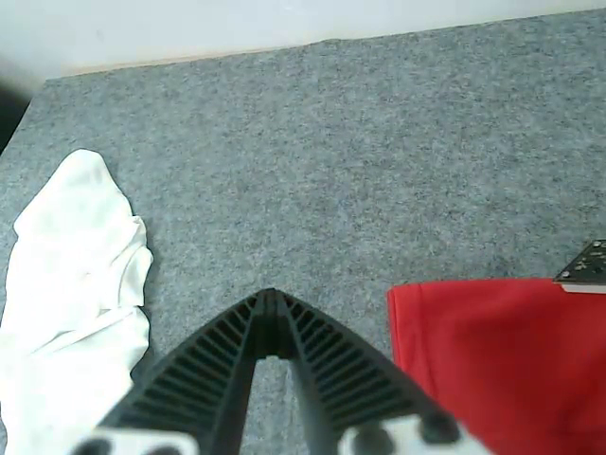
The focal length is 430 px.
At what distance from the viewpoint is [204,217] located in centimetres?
37.9

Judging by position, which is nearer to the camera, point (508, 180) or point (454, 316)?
point (454, 316)

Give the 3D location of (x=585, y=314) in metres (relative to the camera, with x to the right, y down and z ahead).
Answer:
(0.176, 0.053, 0.264)

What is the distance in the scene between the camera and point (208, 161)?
0.413m

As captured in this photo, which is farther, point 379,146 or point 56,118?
point 56,118

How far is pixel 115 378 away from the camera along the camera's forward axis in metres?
0.289

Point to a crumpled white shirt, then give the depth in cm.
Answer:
(66, 285), 35.1 cm

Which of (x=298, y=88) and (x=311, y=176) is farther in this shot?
(x=298, y=88)

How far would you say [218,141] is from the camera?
0.424 meters

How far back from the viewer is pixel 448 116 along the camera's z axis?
0.376 m

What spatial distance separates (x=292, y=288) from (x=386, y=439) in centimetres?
25.1

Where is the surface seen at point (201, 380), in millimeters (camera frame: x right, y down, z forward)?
(-21, 32, 91)

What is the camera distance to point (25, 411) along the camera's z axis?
304 mm

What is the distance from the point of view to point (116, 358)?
30.5cm

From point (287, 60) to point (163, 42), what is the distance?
152mm

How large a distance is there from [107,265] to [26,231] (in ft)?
0.326

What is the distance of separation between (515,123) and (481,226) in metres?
0.104

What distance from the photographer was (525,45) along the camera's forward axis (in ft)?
1.306
